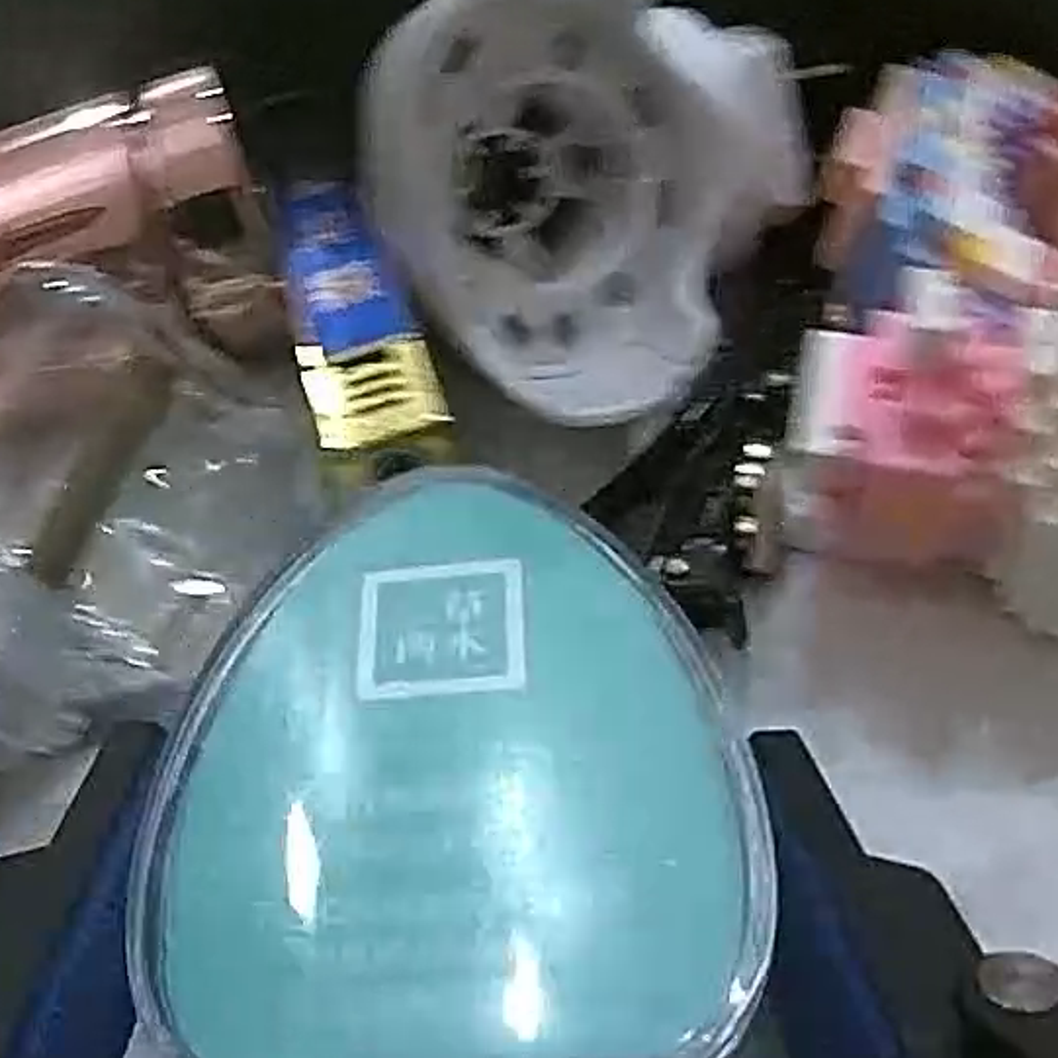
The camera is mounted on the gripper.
How wide does the hand have to open to take the white dome-shaped gadget at (573, 141)? No need to be exact. Tell me briefly.

Around 0.05 m, I'd say.

